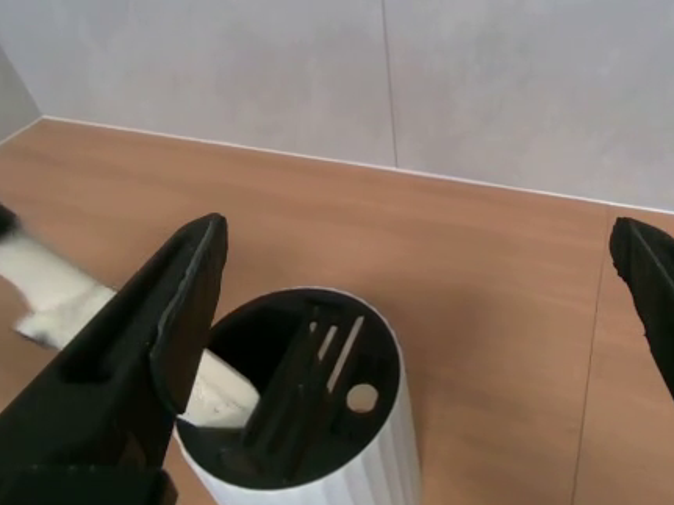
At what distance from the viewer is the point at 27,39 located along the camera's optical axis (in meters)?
0.962

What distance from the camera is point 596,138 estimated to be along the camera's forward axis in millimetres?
623

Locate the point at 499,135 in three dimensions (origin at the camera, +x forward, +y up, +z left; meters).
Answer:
(0.682, 0.162, -0.225)

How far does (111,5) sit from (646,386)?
911 millimetres

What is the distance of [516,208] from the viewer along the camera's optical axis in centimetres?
70.7

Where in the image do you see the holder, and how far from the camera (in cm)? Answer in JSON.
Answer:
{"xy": [355, 463], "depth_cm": 29.5}

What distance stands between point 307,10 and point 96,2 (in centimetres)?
37.7

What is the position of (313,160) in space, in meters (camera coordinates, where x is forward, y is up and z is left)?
(0.860, 0.155, 0.037)

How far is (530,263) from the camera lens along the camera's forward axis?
0.651 meters

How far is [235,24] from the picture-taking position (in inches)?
29.19

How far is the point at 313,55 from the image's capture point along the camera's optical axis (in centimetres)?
72.2

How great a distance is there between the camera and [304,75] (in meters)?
0.753

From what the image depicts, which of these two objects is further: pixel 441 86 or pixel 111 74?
pixel 111 74

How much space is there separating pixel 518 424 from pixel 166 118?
78.8cm

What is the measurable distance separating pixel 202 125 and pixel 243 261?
317mm

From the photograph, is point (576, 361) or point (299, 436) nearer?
point (299, 436)

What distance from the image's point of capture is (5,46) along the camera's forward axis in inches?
39.49
